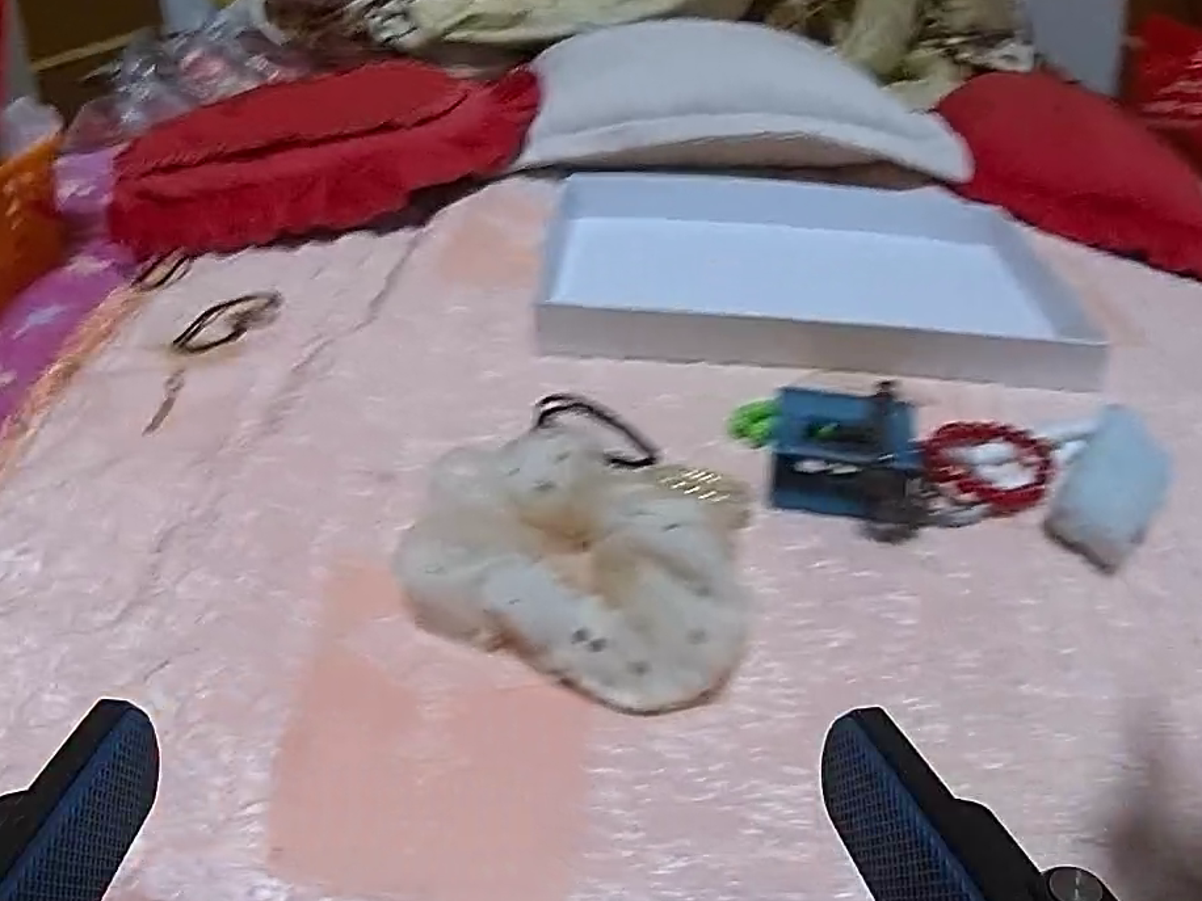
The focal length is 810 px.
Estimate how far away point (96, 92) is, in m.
1.084
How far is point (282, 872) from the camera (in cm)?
22.1
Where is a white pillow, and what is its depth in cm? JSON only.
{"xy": [736, 99], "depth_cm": 58.7}
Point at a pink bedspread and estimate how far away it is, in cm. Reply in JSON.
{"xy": [366, 664], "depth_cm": 28.1}
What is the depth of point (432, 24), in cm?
94.5
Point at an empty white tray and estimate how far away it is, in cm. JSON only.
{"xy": [814, 323], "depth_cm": 38.4}
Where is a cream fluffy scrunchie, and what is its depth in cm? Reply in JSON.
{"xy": [576, 585], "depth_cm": 27.4}
